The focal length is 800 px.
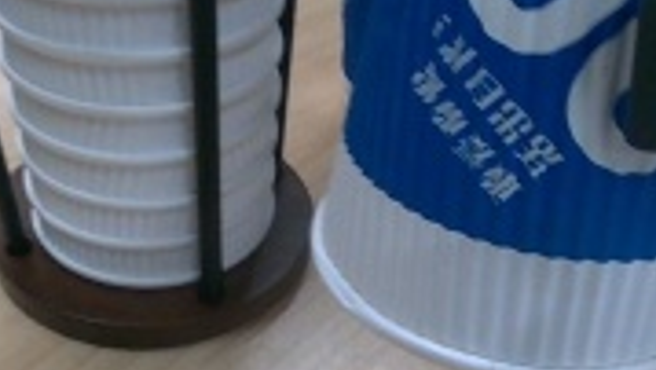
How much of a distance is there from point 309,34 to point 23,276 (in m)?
0.213

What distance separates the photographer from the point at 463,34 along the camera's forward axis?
0.386 feet

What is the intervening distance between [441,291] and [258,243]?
13.0 cm

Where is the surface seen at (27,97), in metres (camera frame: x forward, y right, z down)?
(0.207, -0.079, -0.023)

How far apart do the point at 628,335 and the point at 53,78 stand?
0.145 meters

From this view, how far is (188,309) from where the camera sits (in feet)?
0.758

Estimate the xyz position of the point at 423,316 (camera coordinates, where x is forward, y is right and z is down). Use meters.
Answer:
(0.134, 0.016, 0.022)

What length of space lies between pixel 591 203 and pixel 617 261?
0.011 meters

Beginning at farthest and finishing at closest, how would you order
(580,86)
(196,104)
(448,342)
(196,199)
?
(196,199) → (196,104) → (448,342) → (580,86)

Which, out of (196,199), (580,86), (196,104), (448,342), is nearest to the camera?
(580,86)

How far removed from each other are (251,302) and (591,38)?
15.1 cm

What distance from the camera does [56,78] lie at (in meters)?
0.198

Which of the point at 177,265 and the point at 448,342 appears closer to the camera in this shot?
the point at 448,342

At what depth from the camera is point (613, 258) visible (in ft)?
0.396

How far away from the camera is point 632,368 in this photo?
5.10 inches

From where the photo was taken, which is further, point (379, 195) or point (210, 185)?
point (210, 185)

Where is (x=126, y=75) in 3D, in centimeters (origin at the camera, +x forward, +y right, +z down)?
(19.4, -4.9, -2.6)

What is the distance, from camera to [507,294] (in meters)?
0.126

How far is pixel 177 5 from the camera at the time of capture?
0.186m

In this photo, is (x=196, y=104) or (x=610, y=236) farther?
(x=196, y=104)

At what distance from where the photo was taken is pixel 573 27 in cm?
11.0

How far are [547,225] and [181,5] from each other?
0.104 meters

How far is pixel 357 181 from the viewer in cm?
14.0
